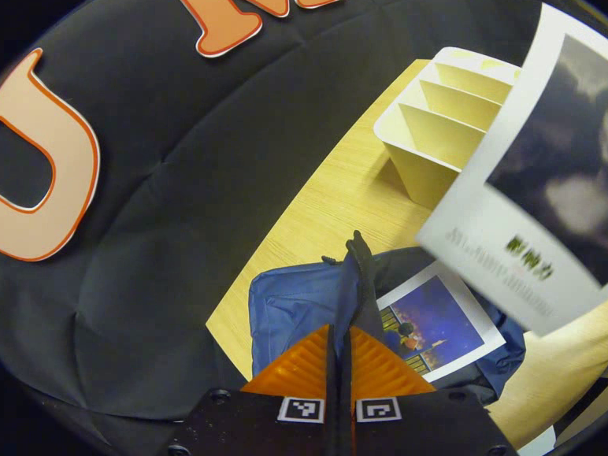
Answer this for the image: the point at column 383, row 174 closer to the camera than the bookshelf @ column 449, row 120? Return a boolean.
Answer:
False
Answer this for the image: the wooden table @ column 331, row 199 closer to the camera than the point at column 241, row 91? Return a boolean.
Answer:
False
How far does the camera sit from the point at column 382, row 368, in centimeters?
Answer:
It's about 8.9 centimeters away.
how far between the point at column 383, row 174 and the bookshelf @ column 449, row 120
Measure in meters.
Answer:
approx 0.220 meters
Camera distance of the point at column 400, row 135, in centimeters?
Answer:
Estimated at 36.4 centimeters.
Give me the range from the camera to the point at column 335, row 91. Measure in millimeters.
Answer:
Maybe 516 millimeters.
